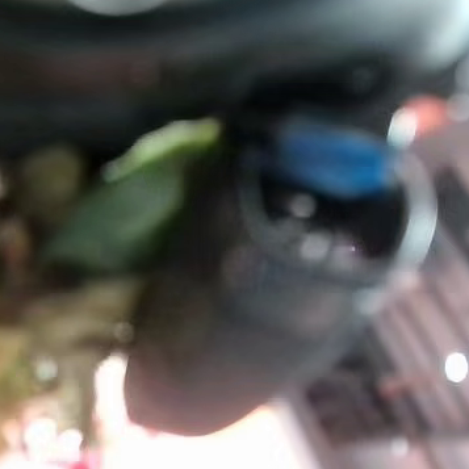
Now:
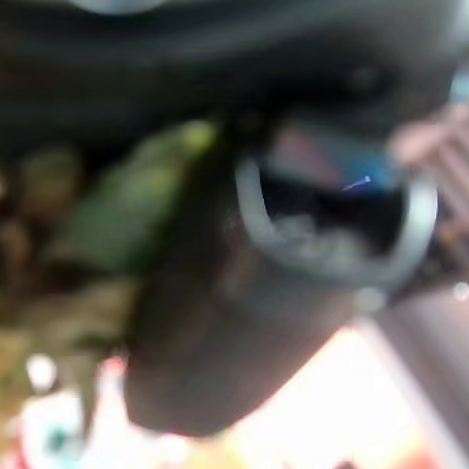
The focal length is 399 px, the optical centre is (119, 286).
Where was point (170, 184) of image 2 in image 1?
moved
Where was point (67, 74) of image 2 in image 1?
on the gripper
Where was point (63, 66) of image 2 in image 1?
on the gripper
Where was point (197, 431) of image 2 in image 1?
on the gripper
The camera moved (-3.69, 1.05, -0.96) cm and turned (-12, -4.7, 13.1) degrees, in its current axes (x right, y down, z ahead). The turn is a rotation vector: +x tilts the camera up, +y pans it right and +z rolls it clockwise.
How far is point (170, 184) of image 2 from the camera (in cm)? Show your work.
Same point in image 1: it moved, so can't triangulate
Depth by eye ≈ 6.2 cm
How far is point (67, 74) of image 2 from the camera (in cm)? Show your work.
Same point in image 1: it moves with the camera, so can't triangulate
Depth by eye ≈ 4.8 cm
